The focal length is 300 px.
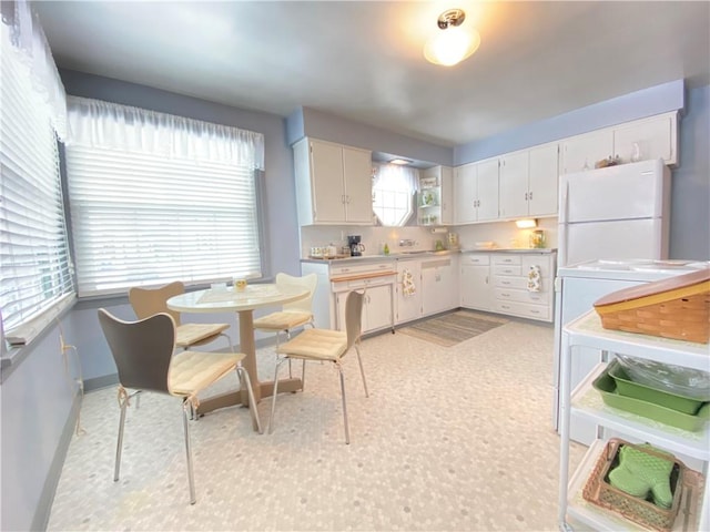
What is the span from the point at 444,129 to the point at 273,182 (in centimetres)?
223

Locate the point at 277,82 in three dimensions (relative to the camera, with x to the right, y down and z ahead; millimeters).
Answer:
(-651, -1551, 2533)

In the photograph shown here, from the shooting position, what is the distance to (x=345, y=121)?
337 cm

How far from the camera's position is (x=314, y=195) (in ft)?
10.6

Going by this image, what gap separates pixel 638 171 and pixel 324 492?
344 centimetres

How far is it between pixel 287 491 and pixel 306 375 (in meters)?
1.19

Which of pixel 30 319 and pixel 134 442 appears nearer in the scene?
pixel 30 319

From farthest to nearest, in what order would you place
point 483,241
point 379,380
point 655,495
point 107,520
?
point 483,241 > point 379,380 > point 107,520 > point 655,495

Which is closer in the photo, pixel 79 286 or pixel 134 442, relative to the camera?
pixel 134 442

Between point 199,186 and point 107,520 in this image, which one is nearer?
point 107,520

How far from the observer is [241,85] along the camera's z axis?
2.57 metres

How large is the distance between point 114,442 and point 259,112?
299 cm

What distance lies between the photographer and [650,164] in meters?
2.56

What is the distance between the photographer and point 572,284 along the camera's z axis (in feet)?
4.97

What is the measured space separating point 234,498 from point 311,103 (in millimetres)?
3098

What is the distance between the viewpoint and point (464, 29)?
5.75ft

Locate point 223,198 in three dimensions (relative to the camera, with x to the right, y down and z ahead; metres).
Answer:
(-1.31, -0.67, 2.98)

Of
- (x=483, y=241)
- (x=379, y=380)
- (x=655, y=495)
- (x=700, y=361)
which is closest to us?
(x=700, y=361)

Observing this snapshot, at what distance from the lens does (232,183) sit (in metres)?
3.03

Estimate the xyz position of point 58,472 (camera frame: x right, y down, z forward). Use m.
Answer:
(-1.42, 0.99, 1.44)

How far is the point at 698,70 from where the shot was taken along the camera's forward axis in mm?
2525

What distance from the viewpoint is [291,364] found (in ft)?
8.29

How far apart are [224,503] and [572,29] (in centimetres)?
332
